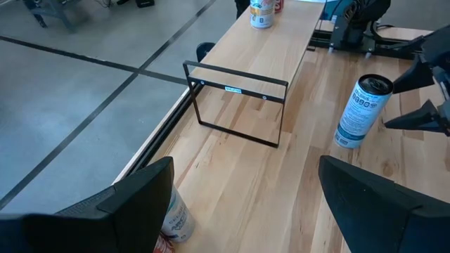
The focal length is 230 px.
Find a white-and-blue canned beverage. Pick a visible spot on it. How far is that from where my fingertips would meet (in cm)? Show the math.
Where the fingertips would meet: at (247, 168), depth ≈ 11.0 cm
White-and-blue canned beverage: at (374, 87), depth ≈ 38.0 cm
Forward = object depth - fingertip depth = 38.0 - 11.0 = 27.0 cm
Right of the fingertips ≈ 23.9 cm
Down from the fingertips ≈ -8.8 cm
Straight-line distance = sqrt(forward^2 + right^2 + down^2) = sqrt(27.0^2 + 23.9^2 + (-8.8)^2) = 37.1 cm
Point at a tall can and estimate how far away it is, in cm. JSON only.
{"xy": [178, 224], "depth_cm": 34.9}
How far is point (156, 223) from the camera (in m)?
0.087
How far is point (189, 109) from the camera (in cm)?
60.1
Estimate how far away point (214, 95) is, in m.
0.631
